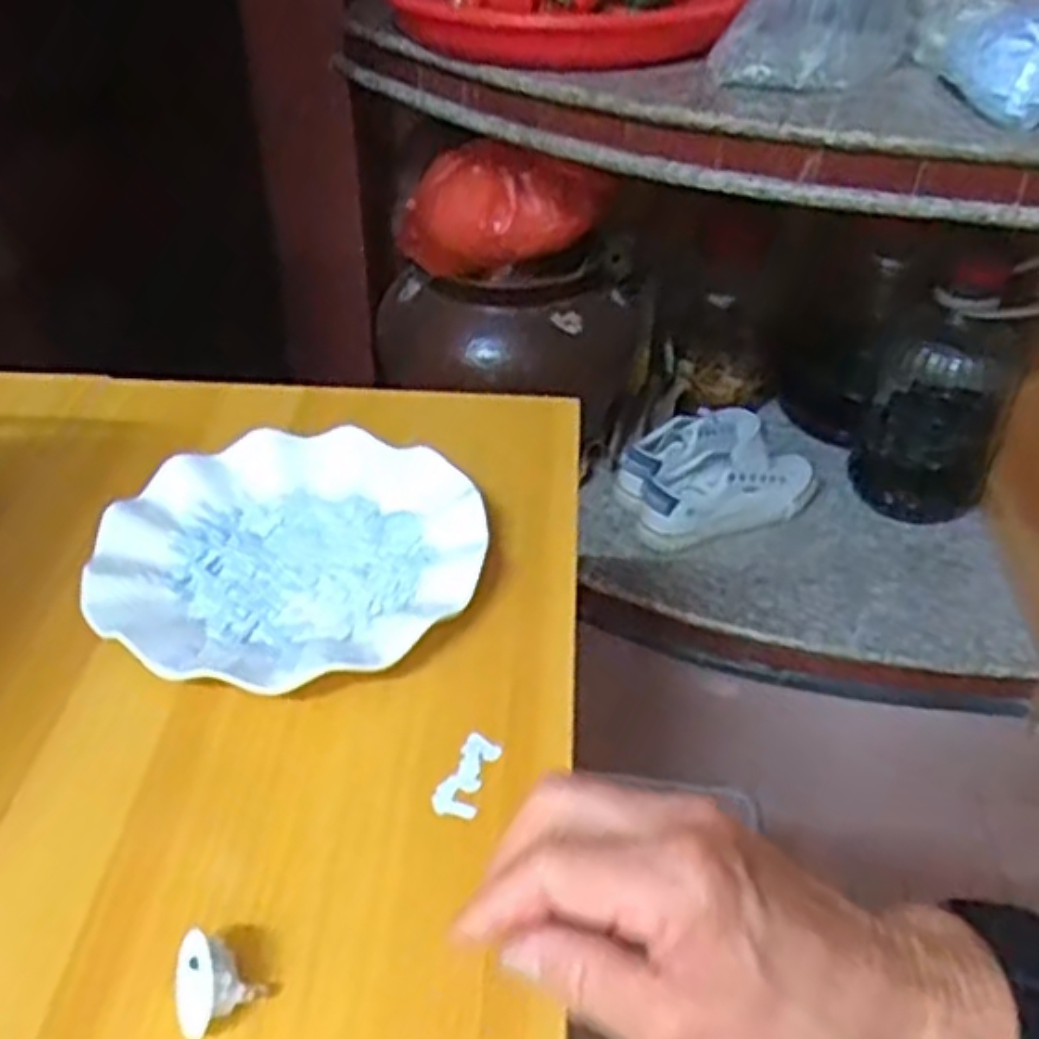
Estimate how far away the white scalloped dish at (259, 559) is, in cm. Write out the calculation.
Opposite edges: (79, 607), (486, 507)
Actual size ≈ 20.4 cm
Size in the image = √((486 - 79)² + (607 - 507)²) = 419 px
Focal length ≈ 1060 px
Depth = focal length · actual size / size in the image = 1060 · 20.4 / 419 = 51.6 cm
